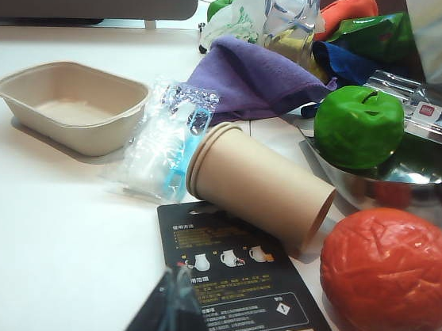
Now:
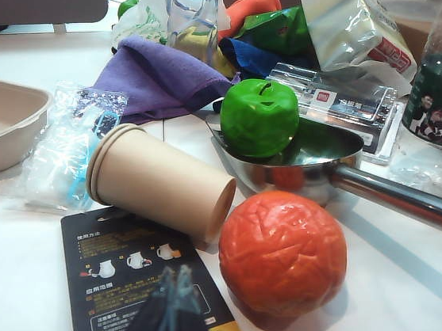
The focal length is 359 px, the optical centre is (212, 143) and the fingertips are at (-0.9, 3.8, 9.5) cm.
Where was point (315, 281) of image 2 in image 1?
[436, 311]
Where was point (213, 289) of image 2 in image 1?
[309, 299]
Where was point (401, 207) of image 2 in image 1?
out of view
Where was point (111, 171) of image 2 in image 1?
[212, 167]
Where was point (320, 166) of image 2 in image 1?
[432, 187]
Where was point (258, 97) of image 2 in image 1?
[361, 105]
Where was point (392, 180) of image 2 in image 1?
out of view
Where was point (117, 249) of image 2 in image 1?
[210, 243]
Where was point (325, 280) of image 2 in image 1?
out of view
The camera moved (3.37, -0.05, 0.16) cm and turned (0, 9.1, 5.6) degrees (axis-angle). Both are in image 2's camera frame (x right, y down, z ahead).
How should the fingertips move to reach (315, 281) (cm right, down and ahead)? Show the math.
Same point in image 1: (436, 311)
Lens distortion: small
Without the rotation = (436, 311) rotated by (0, -9.1, -5.6) degrees = (377, 279)
Disparity in x = 377 - 315 = 62 px
Pixels from centre = 377 - 212 = 165 px
Depth = (focal length * move right - pixels from centre * move ahead) / disparity = (359 * 3.37 - 165 * 0.16) / 62 = (1209.83 - 26.4) / 62 = 1183.43 / 62 = 19.1 cm
Right of the camera = (x - centre x) * depth / focal length = (315 - 212) * 19.1 / 359 = 5.5 cm
Down from the camera = (y - centre y) * depth / focal length = (281 - 143) * 19.1 / 359 = 7.3 cm
Offset = (right, down, depth) - fingertips = (5.5, 7.3, 19.1) - (-0.9, 3.8, 9.5) = (6.4, 3.5, 9.6) cm
Between the fingers? no
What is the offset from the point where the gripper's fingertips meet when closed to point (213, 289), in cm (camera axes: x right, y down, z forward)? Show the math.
Same point in image 1: (309, 299)
Lens distortion: small
Without the rotation = (309, 299) rotated by (0, -9.1, -5.6) degrees = (264, 287)
Disparity in x = 264 - 213 = 51 px
Pixels from centre = 264 - 212 = 52 px
Depth = (focal length * move right - pixels from centre * move ahead) / disparity = (359 * 3.37 - 52 * 0.16) / 51 = (1209.83 - 8.32) / 51 = 1201.51 / 51 = 23.6 cm
Right of the camera = (x - centre x) * depth / focal length = (213 - 212) * 23.6 / 359 = 0.1 cm
Down from the camera = (y - centre y) * depth / focal length = (289 - 143) * 23.6 / 359 = 9.6 cm
Offset = (right, down, depth) - fingertips = (0.1, 9.6, 23.6) - (-0.9, 3.8, 9.5) = (1.0, 5.8, 14.1) cm
Between the fingers? no
